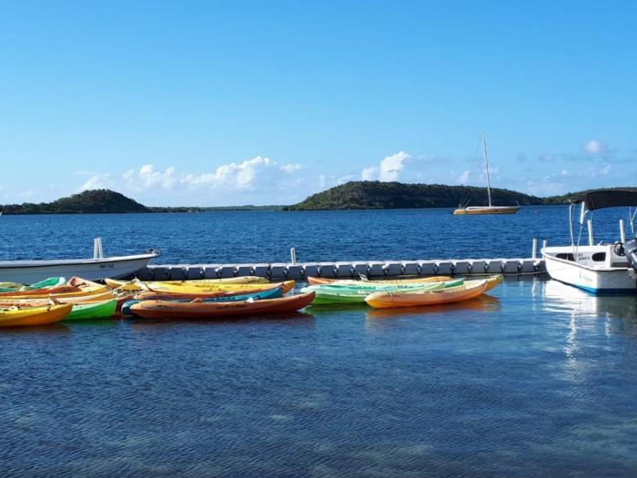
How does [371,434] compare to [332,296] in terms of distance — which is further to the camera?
[332,296]

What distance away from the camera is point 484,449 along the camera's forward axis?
1130 centimetres

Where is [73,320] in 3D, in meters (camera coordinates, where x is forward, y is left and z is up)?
(26.32, 8.02, -2.68)

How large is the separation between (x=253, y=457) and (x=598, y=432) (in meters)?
5.20

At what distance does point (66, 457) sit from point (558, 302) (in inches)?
859

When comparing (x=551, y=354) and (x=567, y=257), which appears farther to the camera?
(x=567, y=257)

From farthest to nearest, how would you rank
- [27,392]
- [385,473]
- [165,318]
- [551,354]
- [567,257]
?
1. [567,257]
2. [165,318]
3. [551,354]
4. [27,392]
5. [385,473]

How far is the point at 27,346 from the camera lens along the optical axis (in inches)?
853

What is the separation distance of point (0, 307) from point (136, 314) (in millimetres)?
4402

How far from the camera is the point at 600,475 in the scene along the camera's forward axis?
1016cm

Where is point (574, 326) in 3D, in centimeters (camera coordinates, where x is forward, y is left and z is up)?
(2335, -738, -254)

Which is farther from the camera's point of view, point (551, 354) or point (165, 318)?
point (165, 318)

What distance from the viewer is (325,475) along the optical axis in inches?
407

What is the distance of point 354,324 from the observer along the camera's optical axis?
977 inches

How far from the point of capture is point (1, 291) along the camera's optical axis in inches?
1224

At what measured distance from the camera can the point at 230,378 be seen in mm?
16833

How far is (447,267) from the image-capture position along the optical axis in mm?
39237

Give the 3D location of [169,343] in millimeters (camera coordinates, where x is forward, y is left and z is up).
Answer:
(21818, 4038, -2837)

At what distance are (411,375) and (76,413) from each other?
6773 millimetres

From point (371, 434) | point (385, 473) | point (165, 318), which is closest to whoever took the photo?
point (385, 473)

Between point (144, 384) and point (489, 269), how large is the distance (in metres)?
25.9

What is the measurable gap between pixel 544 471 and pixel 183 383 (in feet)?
27.4

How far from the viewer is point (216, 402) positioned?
14671 millimetres
